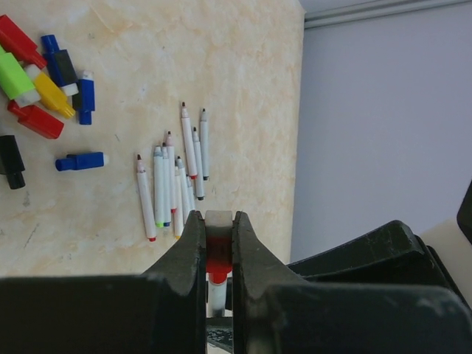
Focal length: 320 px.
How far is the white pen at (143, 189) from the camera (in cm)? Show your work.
Physical size ~ 8.9 cm
Endpoints: (138, 154), (152, 241)
Size in the image = sqrt((152 - 138)**2 + (241 - 154)**2) = 88 px
Distance = focal length * physical size / size in the image = 320 * 8.9 / 88 = 32.4 cm
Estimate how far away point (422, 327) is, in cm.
3.0
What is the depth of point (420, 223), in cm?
65.7
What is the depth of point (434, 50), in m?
0.651
